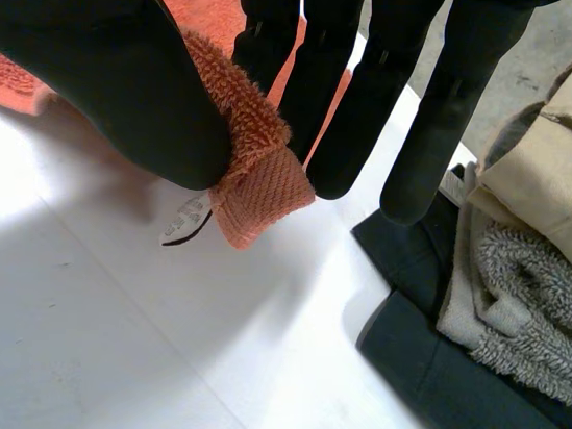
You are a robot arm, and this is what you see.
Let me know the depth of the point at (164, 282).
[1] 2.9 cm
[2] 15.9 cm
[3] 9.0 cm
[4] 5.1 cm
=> 2
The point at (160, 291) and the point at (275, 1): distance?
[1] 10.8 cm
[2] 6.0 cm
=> 1
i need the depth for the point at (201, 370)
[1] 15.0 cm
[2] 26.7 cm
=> 1
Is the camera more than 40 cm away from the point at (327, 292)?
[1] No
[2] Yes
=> 1
